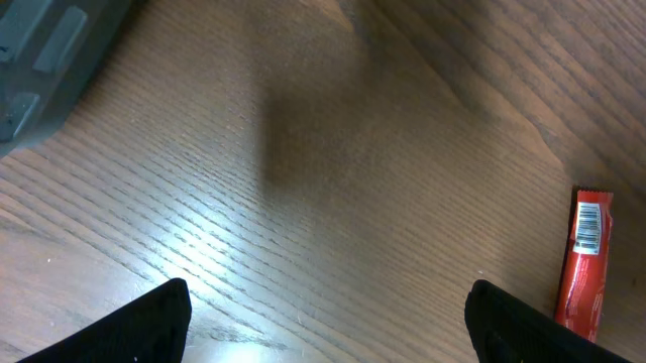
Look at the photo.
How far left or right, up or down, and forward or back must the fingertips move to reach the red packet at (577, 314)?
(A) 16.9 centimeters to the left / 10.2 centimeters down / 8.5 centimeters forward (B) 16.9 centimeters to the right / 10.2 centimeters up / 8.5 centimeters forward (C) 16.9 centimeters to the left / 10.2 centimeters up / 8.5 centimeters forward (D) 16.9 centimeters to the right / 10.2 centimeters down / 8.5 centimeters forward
D
